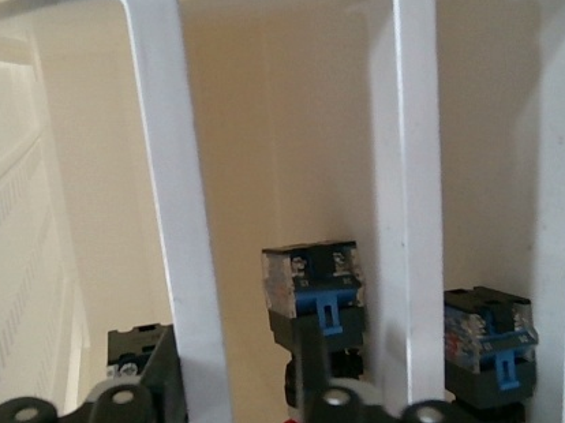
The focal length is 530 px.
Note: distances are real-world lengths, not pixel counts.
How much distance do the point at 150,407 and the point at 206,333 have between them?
2.4 cm

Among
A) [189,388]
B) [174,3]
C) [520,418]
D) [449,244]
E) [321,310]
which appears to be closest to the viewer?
[174,3]

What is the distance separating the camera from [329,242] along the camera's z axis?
0.21 meters

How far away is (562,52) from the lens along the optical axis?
0.552 ft

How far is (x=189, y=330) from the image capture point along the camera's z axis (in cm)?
13.6

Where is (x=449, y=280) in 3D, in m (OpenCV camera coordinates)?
(0.077, 0.032, 0.248)

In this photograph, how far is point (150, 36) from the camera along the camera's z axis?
11.5 centimetres

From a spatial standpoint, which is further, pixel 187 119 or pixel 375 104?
pixel 375 104

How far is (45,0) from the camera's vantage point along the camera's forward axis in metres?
0.12

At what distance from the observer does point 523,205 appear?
0.20 meters

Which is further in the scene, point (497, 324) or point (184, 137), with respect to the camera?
point (497, 324)

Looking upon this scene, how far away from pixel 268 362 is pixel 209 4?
0.15 m

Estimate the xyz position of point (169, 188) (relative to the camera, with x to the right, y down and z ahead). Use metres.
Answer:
(-0.027, -0.005, 0.124)

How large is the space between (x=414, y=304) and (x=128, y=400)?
0.272 ft

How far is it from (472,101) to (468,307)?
0.271 feet

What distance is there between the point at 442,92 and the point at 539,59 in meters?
0.05

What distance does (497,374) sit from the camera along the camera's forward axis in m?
0.21

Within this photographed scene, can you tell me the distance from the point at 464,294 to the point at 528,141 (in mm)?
73

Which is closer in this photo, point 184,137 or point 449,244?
point 184,137

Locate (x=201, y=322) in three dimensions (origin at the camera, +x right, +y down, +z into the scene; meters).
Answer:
(-0.021, 0.028, 0.136)

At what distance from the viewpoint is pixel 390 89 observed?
0.14 metres

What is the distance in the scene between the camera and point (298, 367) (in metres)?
0.14

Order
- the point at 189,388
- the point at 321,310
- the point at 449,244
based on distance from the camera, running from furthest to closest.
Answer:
the point at 449,244
the point at 321,310
the point at 189,388
